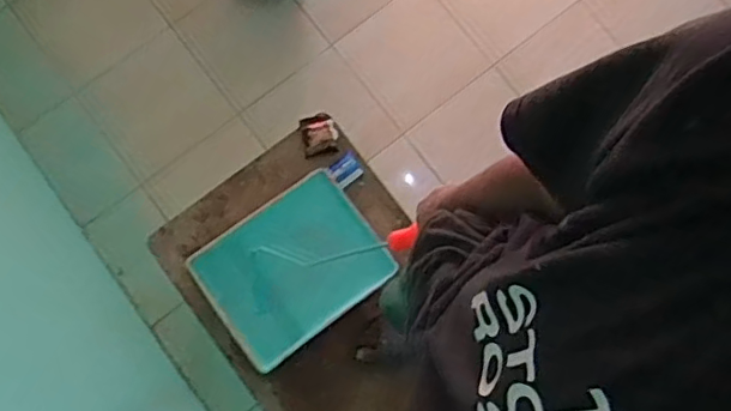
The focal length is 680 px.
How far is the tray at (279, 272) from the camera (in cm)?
139.8
